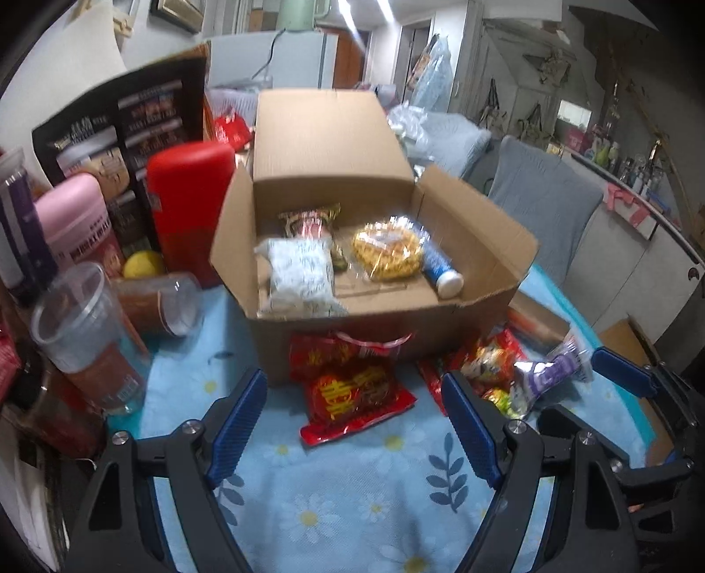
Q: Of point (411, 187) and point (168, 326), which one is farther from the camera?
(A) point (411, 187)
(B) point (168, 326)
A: A
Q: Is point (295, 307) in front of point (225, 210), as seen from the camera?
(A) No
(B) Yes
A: A
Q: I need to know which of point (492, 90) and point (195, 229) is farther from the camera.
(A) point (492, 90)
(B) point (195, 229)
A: A
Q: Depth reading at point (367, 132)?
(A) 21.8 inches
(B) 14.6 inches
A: B
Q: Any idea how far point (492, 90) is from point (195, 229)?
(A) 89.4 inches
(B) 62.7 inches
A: A
